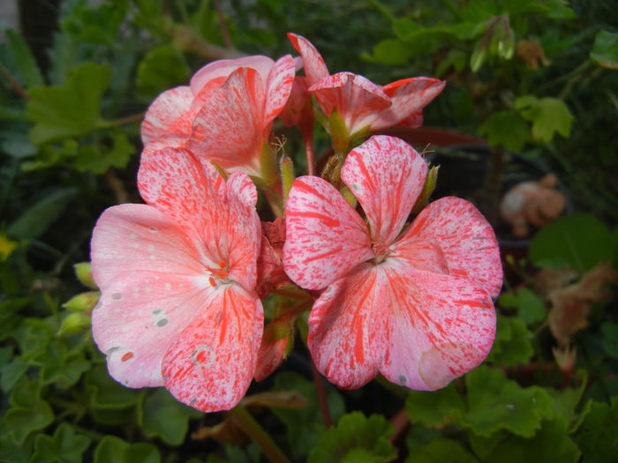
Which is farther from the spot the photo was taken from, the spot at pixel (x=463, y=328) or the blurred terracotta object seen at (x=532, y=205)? the blurred terracotta object seen at (x=532, y=205)
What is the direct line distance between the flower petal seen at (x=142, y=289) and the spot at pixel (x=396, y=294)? 5.5 cm
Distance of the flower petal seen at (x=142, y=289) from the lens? 17.1 cm
